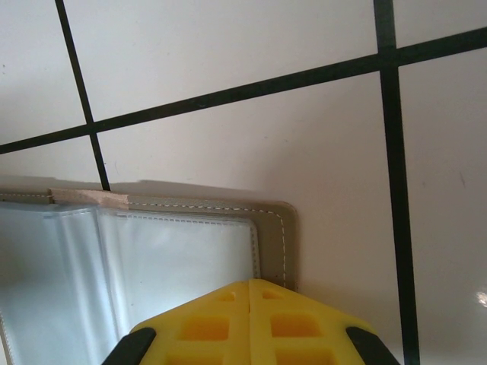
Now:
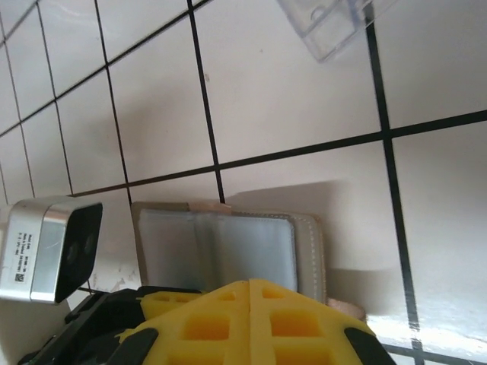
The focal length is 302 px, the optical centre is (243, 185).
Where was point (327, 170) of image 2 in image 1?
[279, 130]
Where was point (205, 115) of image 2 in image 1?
[62, 34]
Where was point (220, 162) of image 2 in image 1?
[95, 119]
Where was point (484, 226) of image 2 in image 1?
out of view
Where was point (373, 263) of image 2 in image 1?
[354, 283]
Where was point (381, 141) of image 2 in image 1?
[377, 74]
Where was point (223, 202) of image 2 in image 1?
[107, 188]
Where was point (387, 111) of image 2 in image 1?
[394, 13]
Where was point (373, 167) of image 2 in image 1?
[361, 122]
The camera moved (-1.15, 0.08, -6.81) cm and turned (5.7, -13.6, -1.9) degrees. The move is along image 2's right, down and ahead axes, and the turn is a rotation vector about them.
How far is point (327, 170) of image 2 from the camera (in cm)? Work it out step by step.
Match in image 1: (279, 130)
Lens distortion: small
Corrected for the turn = (279, 130) rotated by (-5.7, 13.6, 1.9) degrees = (356, 161)
Disparity in x = 356 - 327 = 29 px
Pixels from centre = 356 - 243 = 113 px
Depth = (focal length * move right - pixels from centre * move ahead) / disparity = (302 * (-1.15) - 113 * (-6.81)) / 29 = (-347.3 - (-769.53)) / 29 = 422.23 / 29 = 14.6 cm
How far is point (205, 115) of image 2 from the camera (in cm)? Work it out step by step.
Match in image 1: (62, 34)
Lens distortion: small
Corrected for the turn = (62, 34) rotated by (-5.7, 13.6, 1.9) degrees = (158, 79)
Disparity in x = 158 - 205 = -47 px
Pixels from centre = 158 - 243 = -85 px
Depth = (focal length * move right - pixels from centre * move ahead) / disparity = (302 * (-1.15) - (-85) * (-6.81)) / (-47) = (-347.3 - 578.85) / (-47) = -926.15 / (-47) = 19.7 cm
